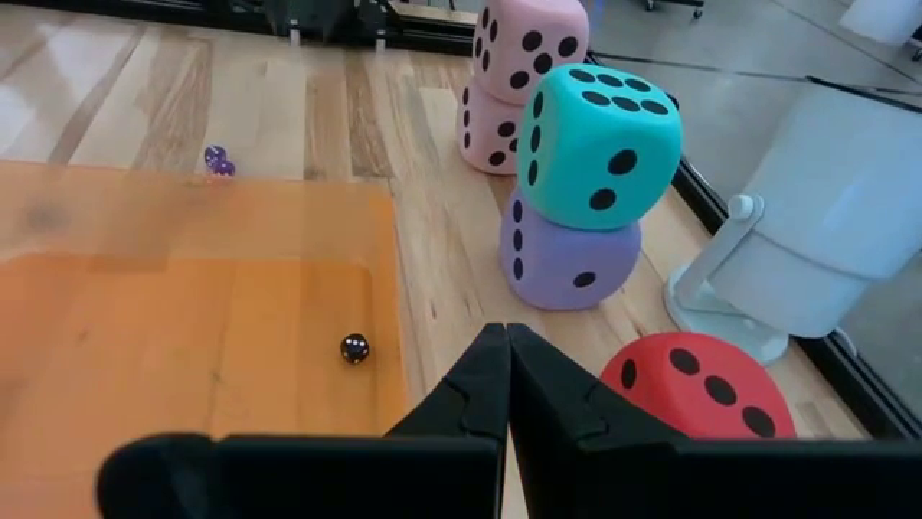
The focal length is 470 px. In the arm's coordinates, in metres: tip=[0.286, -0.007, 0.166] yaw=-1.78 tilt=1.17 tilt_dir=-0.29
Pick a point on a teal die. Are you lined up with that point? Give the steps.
Teal die: pixel (600, 136)
Where the gripper would land if it went straight down: below the image
Error right in the image ≈ 0.071 m
Error up in the image ≈ 0.170 m
Image right, in the arm's axes = (cos(yaw), sin(yaw)) = (cos(-1.78), sin(-1.78)) = (-0.208, -0.978)
Image up, in the arm's axes = (-sin(yaw), cos(yaw)) = (0.978, -0.208)
Move = error right × image right + error up × image up = 0.071 × (-0.208, -0.978) + 0.170 × (0.978, -0.208) = (0.151, -0.105) m
New position = tip + move = (0.286, -0.007) + (0.151, -0.105) = (0.437, -0.112) m
Length of the move = √(0.151² + (-0.105)²) = 0.184 m
Lined up (within 0.02 m)? 0.184 ≥ 0.02, so no
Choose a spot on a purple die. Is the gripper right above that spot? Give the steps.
Purple die: pixel (568, 265)
Where the gripper would land if it went straight down: below the image
Error right in the image ≈ 0.089 m
Error up in the image ≈ 0.169 m
Image right, in the arm's axes = (cos(yaw), sin(yaw)) = (cos(-1.78), sin(-1.78)) = (-0.208, -0.978)
Image up, in the arm's axes = (-sin(yaw), cos(yaw)) = (0.978, -0.208)
Move = error right × image right + error up × image up = 0.089 × (-0.208, -0.978) + 0.169 × (0.978, -0.208) = (0.147, -0.122) m
New position = tip + move = (0.286, -0.007) + (0.147, -0.122) = (0.433, -0.129) m
Length of the move = √(0.147² + (-0.122)²) = 0.191 m
Lined up (within 0.02 m)? 0.191 ≥ 0.02, so no
